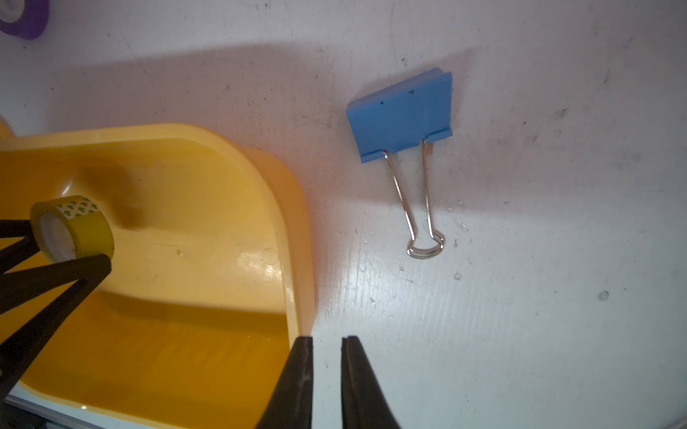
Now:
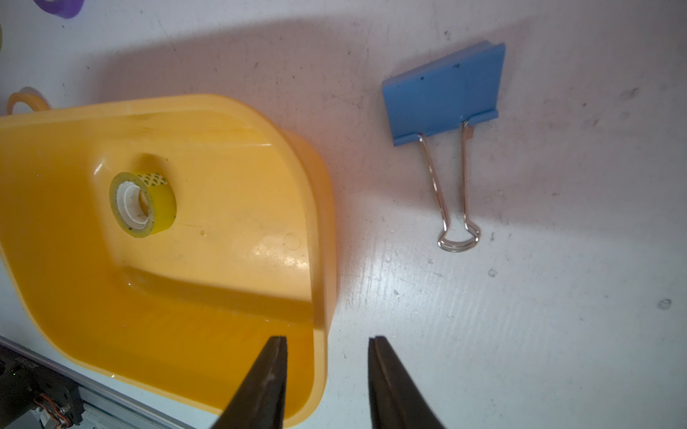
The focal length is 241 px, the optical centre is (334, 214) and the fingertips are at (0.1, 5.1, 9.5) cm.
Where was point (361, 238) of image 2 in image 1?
[337, 249]
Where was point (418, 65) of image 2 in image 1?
[380, 89]
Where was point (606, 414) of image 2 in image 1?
[564, 399]
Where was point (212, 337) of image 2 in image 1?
[191, 357]
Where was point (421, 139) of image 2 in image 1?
[386, 156]
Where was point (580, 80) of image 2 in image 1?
[519, 102]
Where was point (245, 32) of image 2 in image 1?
[216, 56]
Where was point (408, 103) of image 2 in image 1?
[371, 124]
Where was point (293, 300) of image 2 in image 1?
[272, 313]
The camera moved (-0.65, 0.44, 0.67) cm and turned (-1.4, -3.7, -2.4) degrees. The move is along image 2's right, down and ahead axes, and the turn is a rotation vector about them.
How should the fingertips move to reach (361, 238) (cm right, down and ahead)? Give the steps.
Match in image 1: (337, 249)
Lens distortion: small
With the camera's turn undone = (337, 249) rotated by (1.4, 3.7, 2.4) degrees = (351, 244)
Disparity in x = 351 - 361 = -10 px
Pixels from centre = 351 - 334 = 17 px
Depth = (focal length × move right - pixels from centre × move ahead) / disparity = (241 × (-0.65) - 17 × 0.67) / (-10) = (-156.65 - 11.39) / (-10) = -168.04 / (-10) = 16.8 cm
Right of the camera = (x - centre x) × depth / focal length = (361 - 334) × 16.8 / 241 = 1.9 cm
Down from the camera = (y - centre y) × depth / focal length = (238 - 214) × 16.8 / 241 = 1.7 cm
From the fingertips = (right, down, depth) - fingertips = (1.9, 1.7, 16.8) - (0.1, 5.1, 9.5) = (1.8, -3.4, 7.3) cm
Would closing now pinch that exact spot? no
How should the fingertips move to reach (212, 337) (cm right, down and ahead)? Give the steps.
Match in image 1: (191, 357)
Lens distortion: small
With the camera's turn undone = (191, 357) rotated by (1.4, 3.7, 2.4) degrees = (208, 339)
Disparity in x = 208 - 212 = -4 px, too small to triangulate
Depth ≈ 19.5 cm
Right of the camera ≈ -9.9 cm
Down from the camera ≈ 9.3 cm
From the fingertips = (right, down, depth) - fingertips = (-9.9, 9.3, 19.5) - (0.1, 5.1, 9.5) = (-10.0, 4.2, 10.0) cm
Would closing now pinch that exact spot? no
